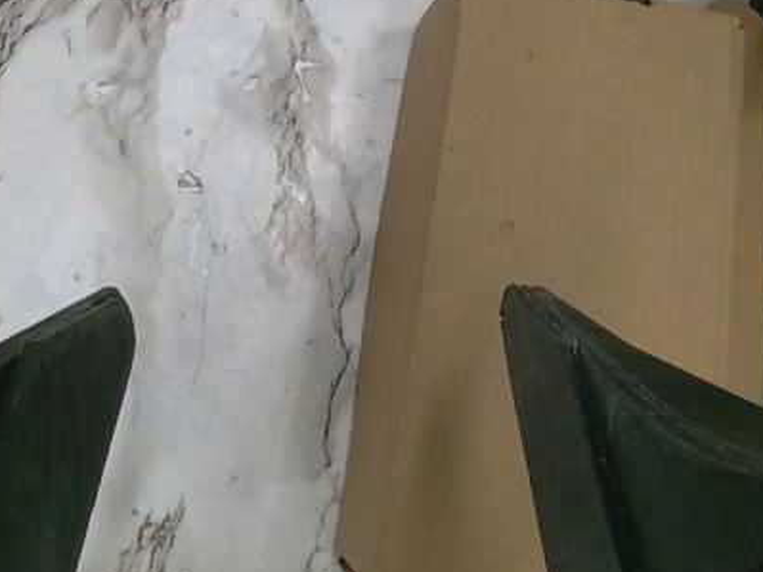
lateral move to align with the box at (586, 152): 0.074 m right
remaining TCP advance to the box at (586, 152): 0.068 m
